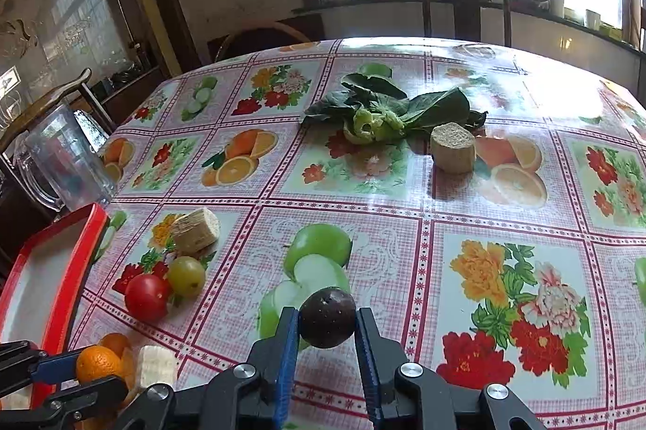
Question: Exceeds 1 cm in width: the dark plum?
Answer: Yes.

Question: How far is the dark plum from me, looking through this camera? Measure in cm.
Answer: Somewhere near 11.2 cm.

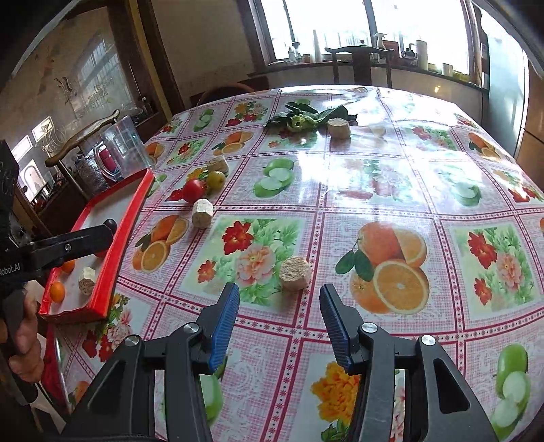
Question: How far is the beige round chunk from me, looking through this camera? Measure in cm.
Answer: Somewhere near 14.3 cm.

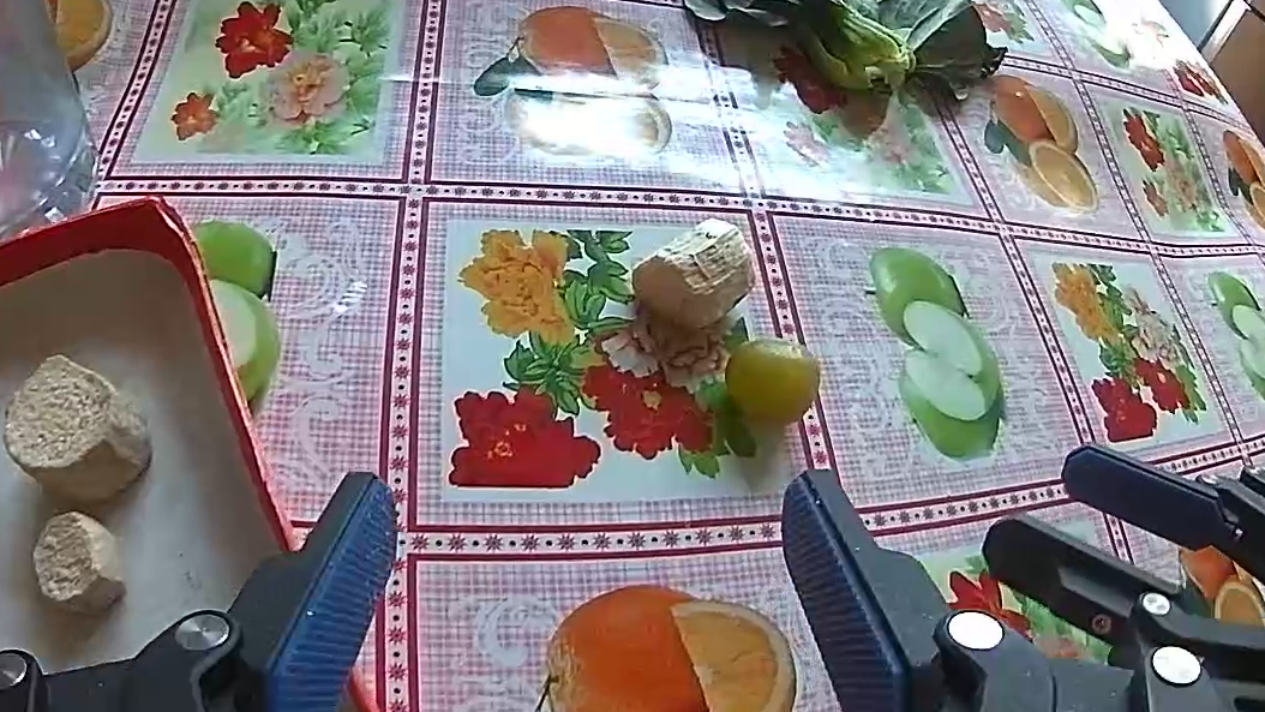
Question: How far is the small yellow-green fruit from me, looking through this camera? Measure in cm.
Answer: Somewhere near 20.3 cm.

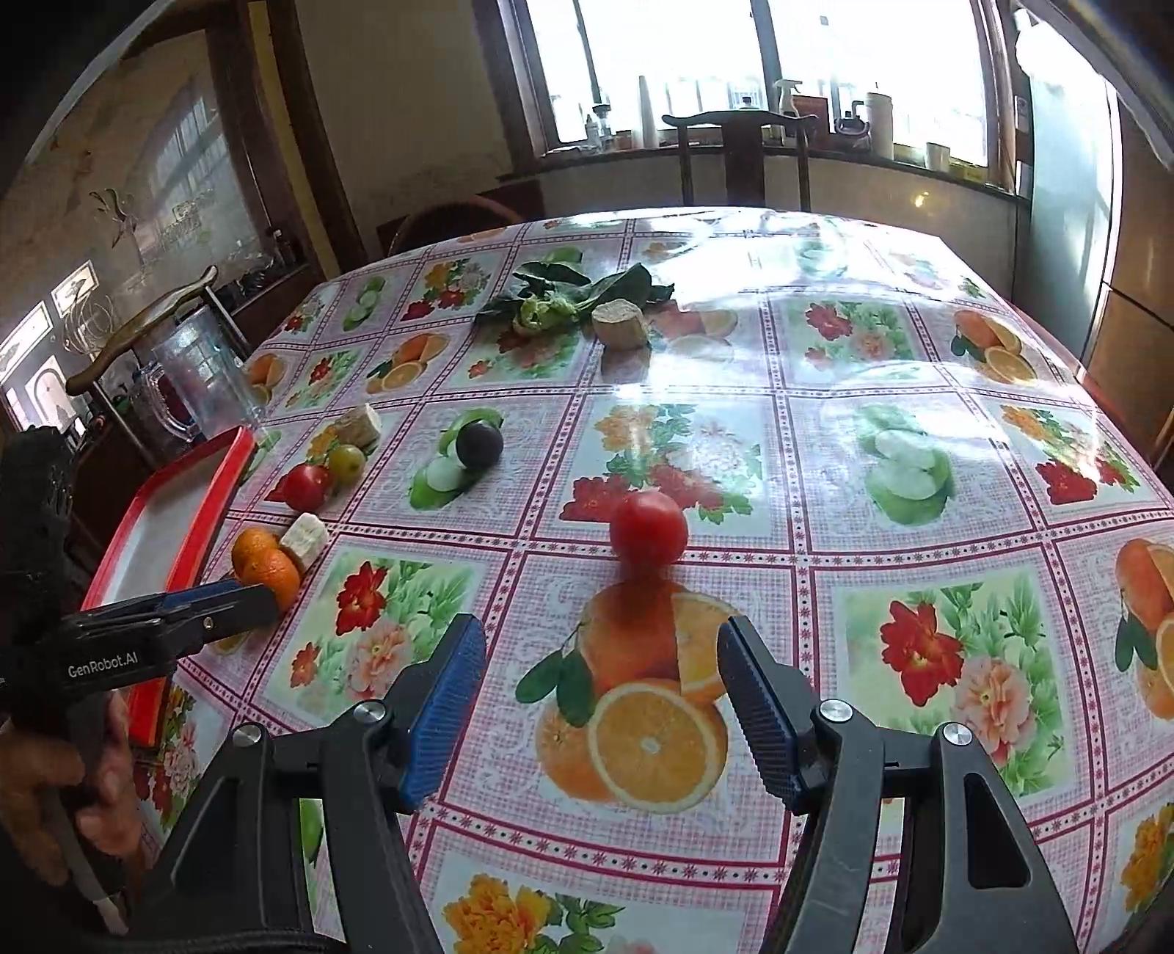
Question: How far is the small red tomato from me, looking through this camera? Measure in cm.
Answer: Somewhere near 16.9 cm.

